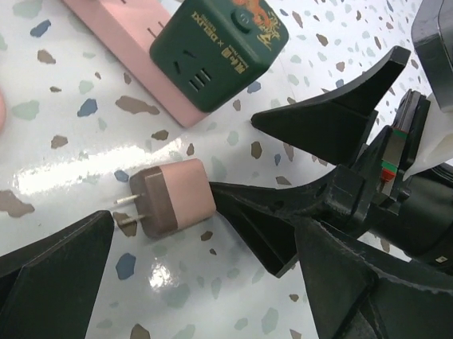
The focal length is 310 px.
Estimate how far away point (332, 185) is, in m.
0.13
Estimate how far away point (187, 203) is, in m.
0.19
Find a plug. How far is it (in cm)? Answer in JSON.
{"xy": [171, 196], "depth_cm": 18.9}
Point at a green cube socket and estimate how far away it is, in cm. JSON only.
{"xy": [223, 38], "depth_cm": 16.3}
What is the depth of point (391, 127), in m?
0.15
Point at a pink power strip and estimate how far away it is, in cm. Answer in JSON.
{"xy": [126, 18], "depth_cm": 19.5}
